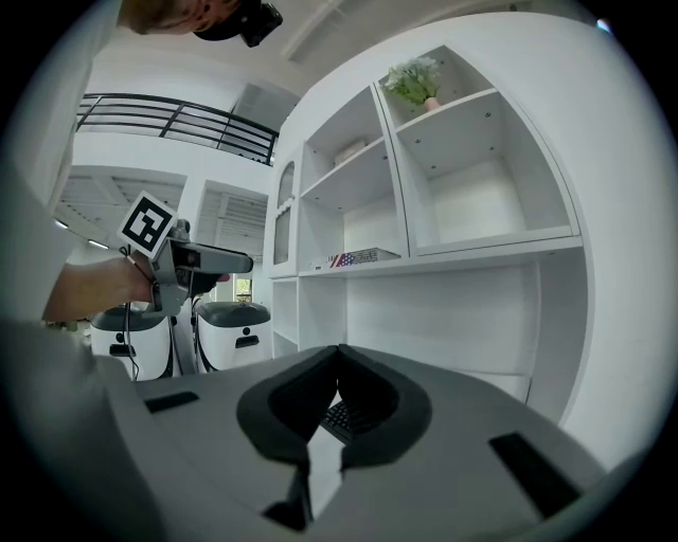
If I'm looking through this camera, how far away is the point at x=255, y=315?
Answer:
Roughly 101.3cm.
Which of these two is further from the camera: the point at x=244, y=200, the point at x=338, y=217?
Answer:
That's the point at x=244, y=200.
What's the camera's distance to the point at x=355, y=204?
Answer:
66.9cm, roughly.
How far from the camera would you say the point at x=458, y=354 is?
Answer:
37.4cm from the camera.
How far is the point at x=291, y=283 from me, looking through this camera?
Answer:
82.5cm, roughly.
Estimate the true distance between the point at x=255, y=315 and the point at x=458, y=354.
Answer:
Close to 112.9cm.
